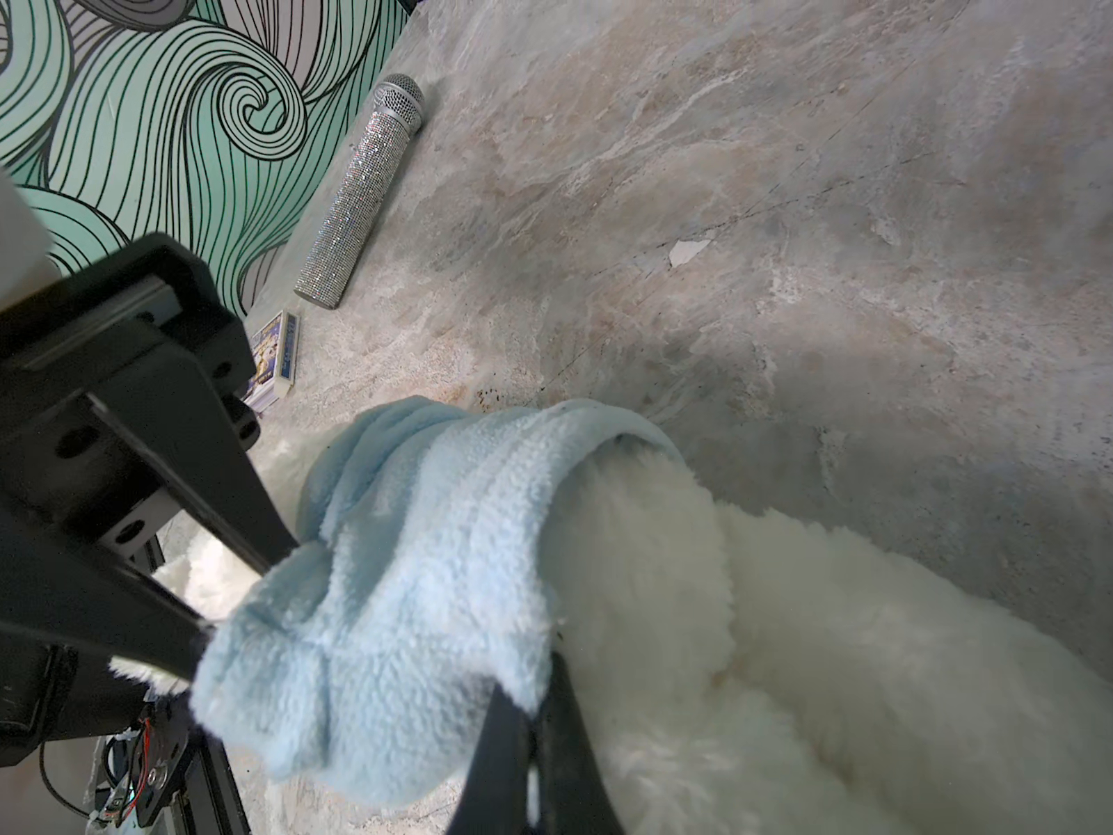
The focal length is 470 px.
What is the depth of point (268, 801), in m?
0.285
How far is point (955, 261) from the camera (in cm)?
17.6
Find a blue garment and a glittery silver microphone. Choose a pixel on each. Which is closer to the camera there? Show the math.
Blue garment: at (356, 659), depth: about 9.0 cm
Glittery silver microphone: at (398, 99), depth: about 45.9 cm
Depths: 9.0 < 45.9
Answer: blue garment
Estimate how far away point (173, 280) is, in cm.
12.2
